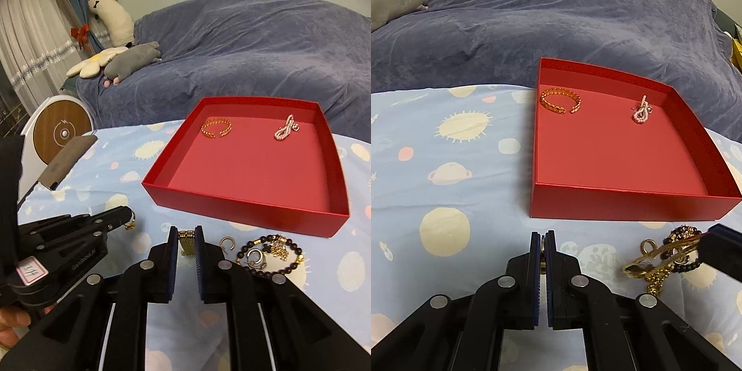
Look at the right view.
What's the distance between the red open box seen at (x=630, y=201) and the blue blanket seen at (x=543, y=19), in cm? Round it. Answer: About 76 cm.
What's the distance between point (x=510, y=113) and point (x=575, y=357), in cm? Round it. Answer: About 27 cm.
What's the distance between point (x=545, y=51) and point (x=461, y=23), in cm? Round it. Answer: About 32 cm.
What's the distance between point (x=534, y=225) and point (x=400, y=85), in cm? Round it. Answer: About 80 cm.
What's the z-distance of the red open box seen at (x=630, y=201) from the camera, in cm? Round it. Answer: About 17 cm.
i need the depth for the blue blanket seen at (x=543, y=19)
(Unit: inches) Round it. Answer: About 24 in.
